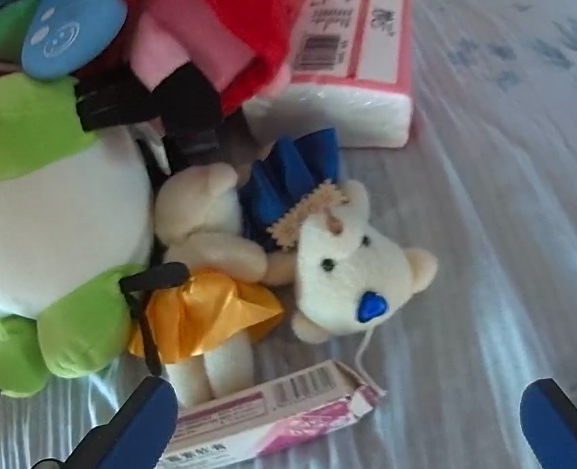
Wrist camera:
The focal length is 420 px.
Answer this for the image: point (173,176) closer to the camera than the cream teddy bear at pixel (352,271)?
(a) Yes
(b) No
(b) No
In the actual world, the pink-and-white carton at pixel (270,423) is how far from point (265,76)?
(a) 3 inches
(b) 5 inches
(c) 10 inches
(b) 5 inches
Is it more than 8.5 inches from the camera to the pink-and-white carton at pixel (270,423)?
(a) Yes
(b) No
(b) No
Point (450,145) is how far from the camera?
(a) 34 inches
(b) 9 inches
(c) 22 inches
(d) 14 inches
(b) 9 inches
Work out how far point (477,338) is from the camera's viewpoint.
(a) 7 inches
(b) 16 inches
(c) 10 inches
(a) 7 inches
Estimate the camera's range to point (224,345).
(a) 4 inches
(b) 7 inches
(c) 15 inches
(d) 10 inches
(b) 7 inches
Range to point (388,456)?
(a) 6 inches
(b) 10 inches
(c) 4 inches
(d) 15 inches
(a) 6 inches
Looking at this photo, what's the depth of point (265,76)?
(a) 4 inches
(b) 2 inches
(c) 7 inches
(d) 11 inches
(c) 7 inches
